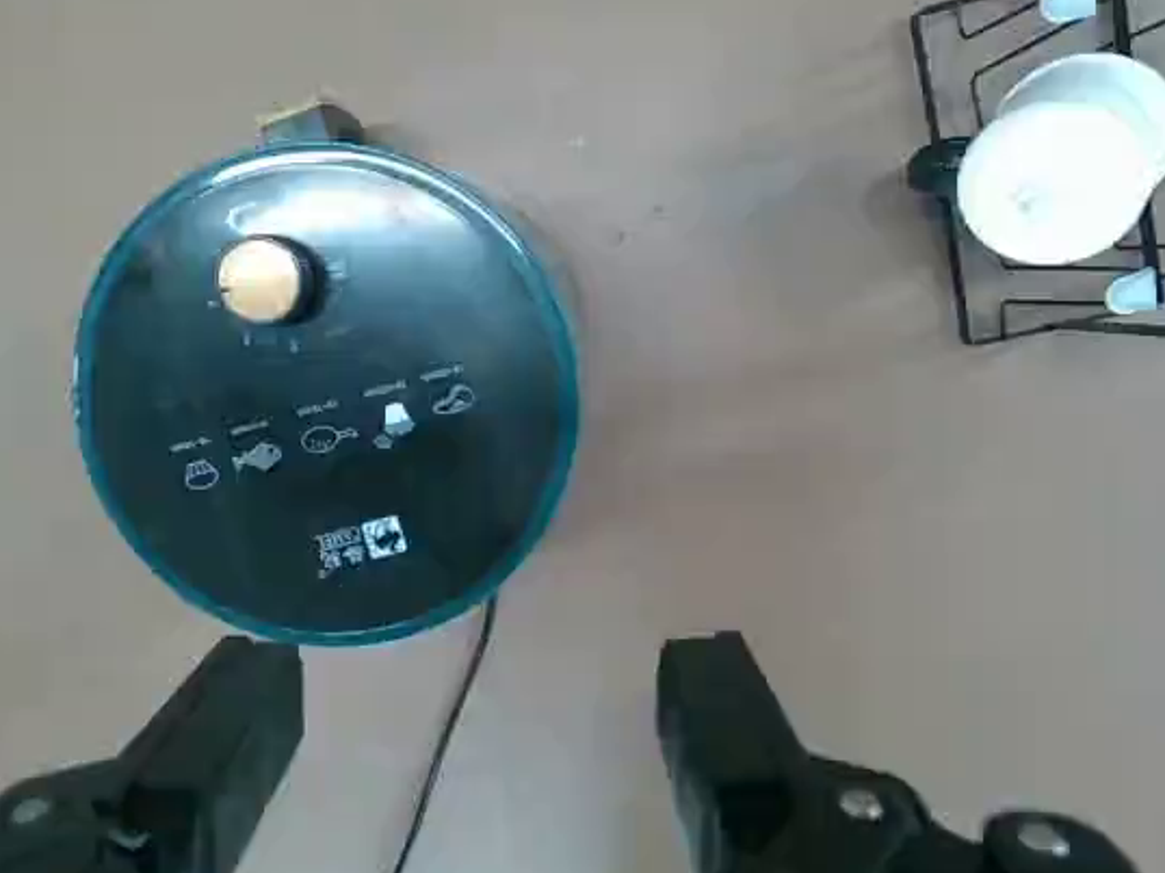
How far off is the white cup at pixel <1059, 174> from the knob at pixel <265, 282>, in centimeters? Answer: Approx. 39.2 cm.
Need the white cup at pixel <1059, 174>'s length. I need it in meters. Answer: Approx. 0.127 m.
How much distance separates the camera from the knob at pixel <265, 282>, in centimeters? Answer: Approx. 31.6 cm.
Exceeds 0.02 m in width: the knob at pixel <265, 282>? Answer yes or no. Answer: Yes.
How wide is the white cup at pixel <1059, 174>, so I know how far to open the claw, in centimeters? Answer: Approx. 8.6 cm.
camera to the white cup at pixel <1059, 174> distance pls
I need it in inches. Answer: Approx. 16.8 in.
